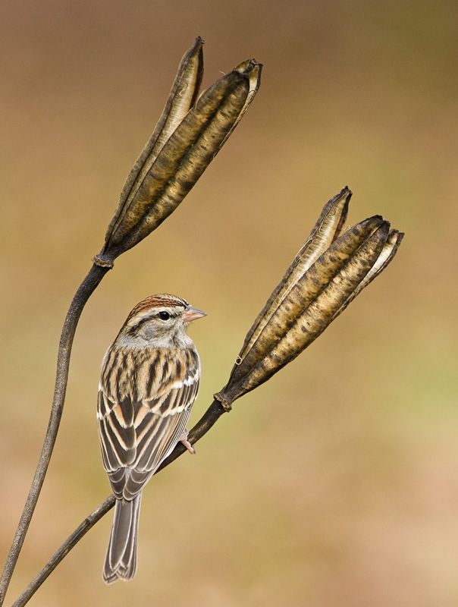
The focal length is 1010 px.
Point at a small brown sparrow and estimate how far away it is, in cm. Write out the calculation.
Location: (142, 410)
Edge pixels: (113, 581), (165, 294)
Size in the image = sqrt((165 - 113)**2 + (581 - 294)**2) = 292 px
Actual size ~ 12.4 cm
Distance from the camera = focal length * actual size / size in the image = 1010 * 12.4 / 292 = 42.9 cm
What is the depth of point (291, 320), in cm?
25.1
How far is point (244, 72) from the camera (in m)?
0.239
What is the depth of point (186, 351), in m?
0.486
